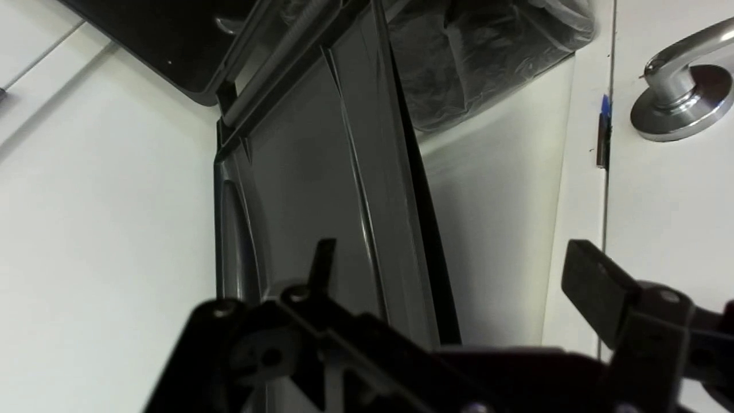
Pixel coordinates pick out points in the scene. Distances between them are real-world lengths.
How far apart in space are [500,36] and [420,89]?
0.163 metres

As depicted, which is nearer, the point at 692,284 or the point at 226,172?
the point at 692,284

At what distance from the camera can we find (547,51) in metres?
0.619

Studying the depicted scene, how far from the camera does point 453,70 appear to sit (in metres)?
0.740

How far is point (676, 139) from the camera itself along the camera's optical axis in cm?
40.3

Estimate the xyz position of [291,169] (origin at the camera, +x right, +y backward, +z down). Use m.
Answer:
(-0.110, -0.576, -0.053)

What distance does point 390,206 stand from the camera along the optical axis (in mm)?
389

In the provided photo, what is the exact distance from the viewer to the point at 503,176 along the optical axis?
591 millimetres

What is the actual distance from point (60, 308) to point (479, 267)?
0.621 metres

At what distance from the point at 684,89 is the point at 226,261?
2.124ft

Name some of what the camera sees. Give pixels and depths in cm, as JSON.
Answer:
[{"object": "lid", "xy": [304, 189], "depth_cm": 54.8}]

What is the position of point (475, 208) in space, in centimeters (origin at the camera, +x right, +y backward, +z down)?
(15.0, -60.5, 0.1)

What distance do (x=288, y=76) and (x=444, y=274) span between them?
1.092ft

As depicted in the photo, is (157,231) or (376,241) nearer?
(376,241)

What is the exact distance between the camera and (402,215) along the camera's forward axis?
1.214 feet

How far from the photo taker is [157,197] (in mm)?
765

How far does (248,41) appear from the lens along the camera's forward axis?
0.671m

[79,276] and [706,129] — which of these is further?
[79,276]
